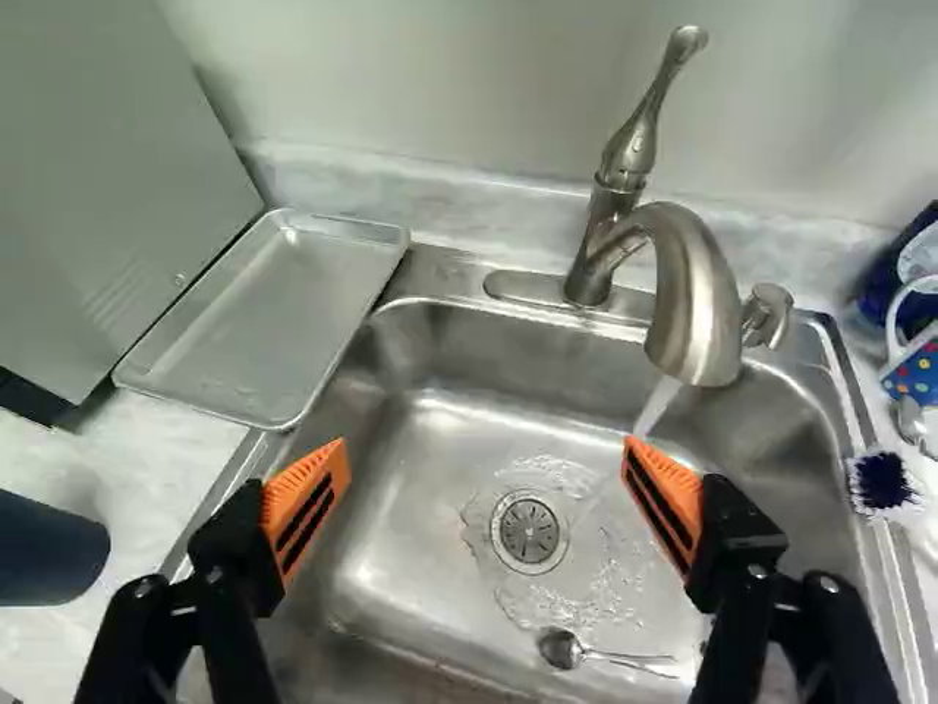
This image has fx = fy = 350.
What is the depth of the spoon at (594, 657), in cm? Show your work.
Real span ≈ 16.5 cm
Endpoints: (539, 643), (676, 678)
Apparent span = sqrt((676 - 539)^2 + (678 - 643)^2) = 141 px
Depth = focal length * real span / apparent span = 350 * 16.5 / 141 = 41.0 cm
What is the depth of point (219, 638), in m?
0.088
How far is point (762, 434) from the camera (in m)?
0.427
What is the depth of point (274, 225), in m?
0.532
